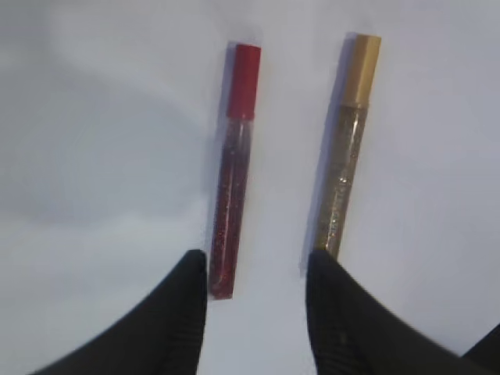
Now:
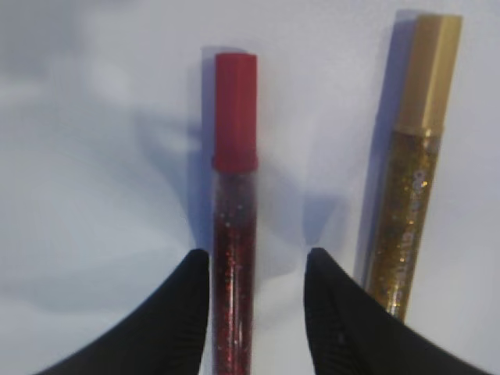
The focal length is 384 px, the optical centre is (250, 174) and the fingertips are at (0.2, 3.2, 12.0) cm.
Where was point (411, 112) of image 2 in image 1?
[349, 93]
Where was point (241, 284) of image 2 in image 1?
[235, 197]
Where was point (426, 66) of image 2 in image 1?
[359, 65]
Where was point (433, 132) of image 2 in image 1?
[362, 106]
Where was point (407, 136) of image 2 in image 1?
[346, 107]
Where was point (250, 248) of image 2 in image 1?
[244, 172]
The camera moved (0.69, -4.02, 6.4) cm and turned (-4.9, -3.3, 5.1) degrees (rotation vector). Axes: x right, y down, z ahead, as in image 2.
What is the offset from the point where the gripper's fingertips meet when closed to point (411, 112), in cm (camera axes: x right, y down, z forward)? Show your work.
In image 1: (349, 93)
Lens distortion: small
With the camera's turn undone = (349, 93) rotated by (4.9, 3.3, -5.1) degrees = (366, 46)
Shift in y = 46 − 112 = -66 px
Pixels from centre = 46 − 174 = -128 px
Depth = (focal length × move down − pixels from centre × move ahead) / shift = (384 × (-4.02) − (-128) × 6.4) / (-66) = (-1543.68 − (-819.2)) / (-66) = -724.48 / (-66) = 11.0 cm
Right of the camera = (x − centre x) × depth / focal length = (411 − 250) × 11.0 / 384 = 4.6 cm
Down from the camera = (y − centre y) × depth / focal length = (112 − 174) × 11.0 / 384 = -1.8 cm
Offset = (right, down, depth) − fingertips = (4.6, -1.8, 11.0) − (0.2, 3.2, 12.0) = (4.4, -5.0, -1.0) cm
Between the fingers? no
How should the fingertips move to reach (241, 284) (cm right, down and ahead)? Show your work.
In image 1: (235, 197)
Lens distortion: small
With the camera's turn undone = (235, 197) rotated by (4.9, 3.3, -5.1) degrees = (258, 164)
Shift in y = 164 − 284 = -120 px
Pixels from centre = 164 − 174 = -10 px
Depth = (focal length × move down − pixels from centre × move ahead) / shift = (384 × (-4.02) − (-10) × 6.4) / (-120) = (-1543.68 − (-64)) / (-120) = -1479.68 / (-120) = 12.3 cm
Right of the camera = (x − centre x) × depth / focal length = (241 − 250) × 12.3 / 384 = -0.3 cm
Down from the camera = (y − centre y) × depth / focal length = (284 − 174) × 12.3 / 384 = 3.5 cm
Offset = (right, down, depth) − fingertips = (-0.3, 3.5, 12.3) − (0.2, 3.2, 12.0) = (-0.5, 0.3, 0.3) cm
Between the fingers? yes
